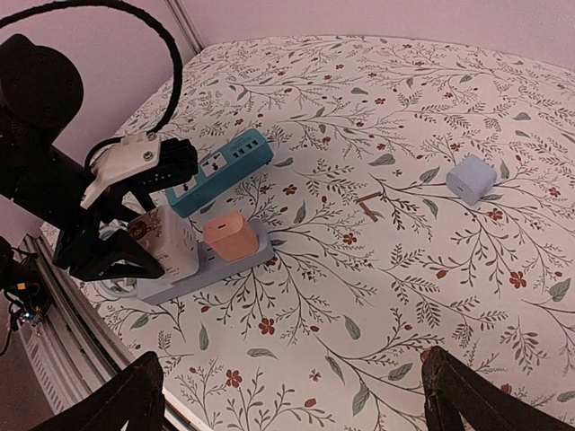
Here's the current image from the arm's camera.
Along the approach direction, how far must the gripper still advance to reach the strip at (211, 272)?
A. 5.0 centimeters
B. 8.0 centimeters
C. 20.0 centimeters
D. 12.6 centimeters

C.

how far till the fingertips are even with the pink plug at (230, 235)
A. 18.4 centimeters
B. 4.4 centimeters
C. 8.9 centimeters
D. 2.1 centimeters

A.

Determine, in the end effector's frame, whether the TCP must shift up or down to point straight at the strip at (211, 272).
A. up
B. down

B.

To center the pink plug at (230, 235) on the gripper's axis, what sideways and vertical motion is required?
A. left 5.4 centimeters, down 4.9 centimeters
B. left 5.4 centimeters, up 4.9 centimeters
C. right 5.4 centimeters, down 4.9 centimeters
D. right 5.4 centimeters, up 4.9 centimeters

A.

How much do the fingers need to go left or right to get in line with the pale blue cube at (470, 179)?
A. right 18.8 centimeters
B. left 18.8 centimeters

A.

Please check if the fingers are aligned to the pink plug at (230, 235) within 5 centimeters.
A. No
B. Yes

A.

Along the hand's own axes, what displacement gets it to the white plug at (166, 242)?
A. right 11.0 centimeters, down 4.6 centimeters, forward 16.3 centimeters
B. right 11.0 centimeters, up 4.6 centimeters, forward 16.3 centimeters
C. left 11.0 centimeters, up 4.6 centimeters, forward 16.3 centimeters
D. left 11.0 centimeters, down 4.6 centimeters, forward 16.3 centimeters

D.

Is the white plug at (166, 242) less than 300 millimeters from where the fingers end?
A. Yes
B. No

A.

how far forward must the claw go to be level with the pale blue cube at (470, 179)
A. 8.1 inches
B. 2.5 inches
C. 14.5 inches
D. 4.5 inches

A.

